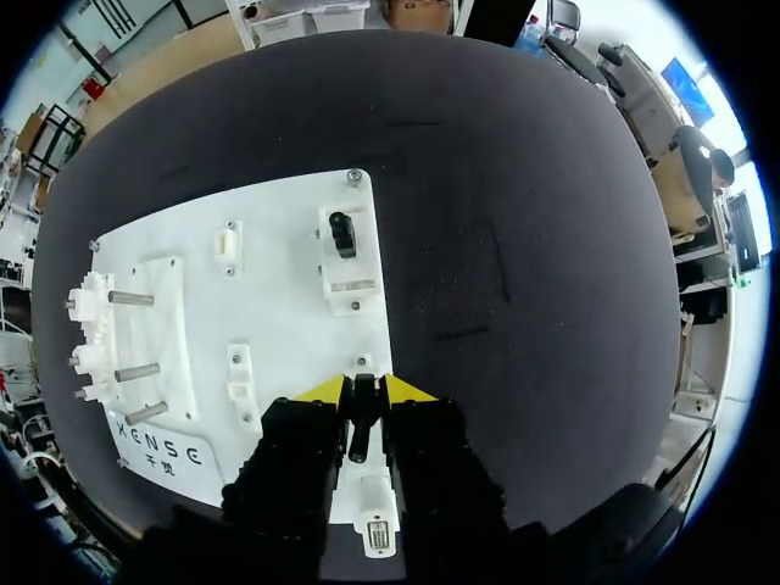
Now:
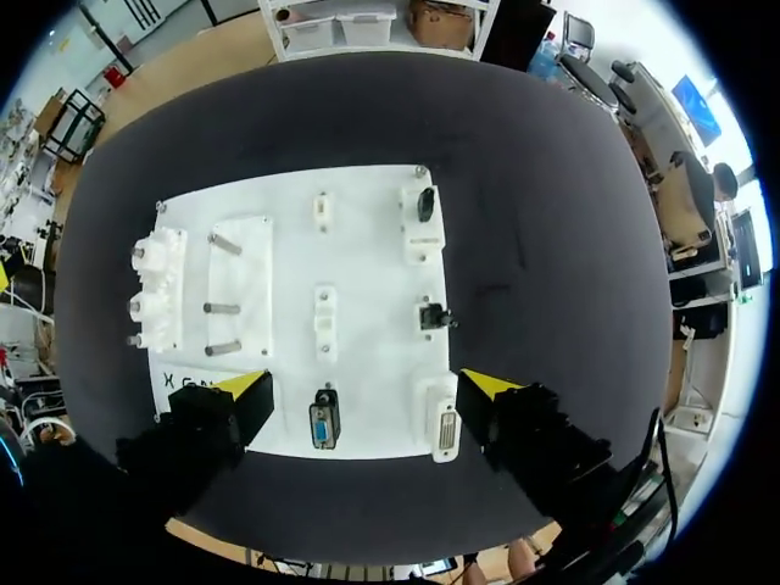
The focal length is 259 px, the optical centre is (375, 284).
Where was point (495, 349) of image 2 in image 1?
[465, 410]
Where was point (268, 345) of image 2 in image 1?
[191, 408]
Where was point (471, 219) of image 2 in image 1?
[430, 239]
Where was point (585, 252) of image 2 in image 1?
[589, 268]
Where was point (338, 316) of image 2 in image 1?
[255, 381]
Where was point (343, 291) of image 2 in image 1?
[258, 351]
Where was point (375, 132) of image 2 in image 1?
[304, 130]
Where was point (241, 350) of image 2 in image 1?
[168, 411]
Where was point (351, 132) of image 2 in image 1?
[274, 134]
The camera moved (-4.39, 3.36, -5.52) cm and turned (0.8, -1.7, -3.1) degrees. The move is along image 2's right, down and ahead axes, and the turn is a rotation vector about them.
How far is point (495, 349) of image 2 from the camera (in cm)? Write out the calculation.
Match in image 1: (465, 410)
Lens distortion: too large to triangulate
Estimated depth ≈ 20.2 cm
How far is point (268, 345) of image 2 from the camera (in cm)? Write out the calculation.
Match in image 1: (191, 408)
Lens distortion: too large to triangulate
Estimated depth ≈ 18.7 cm
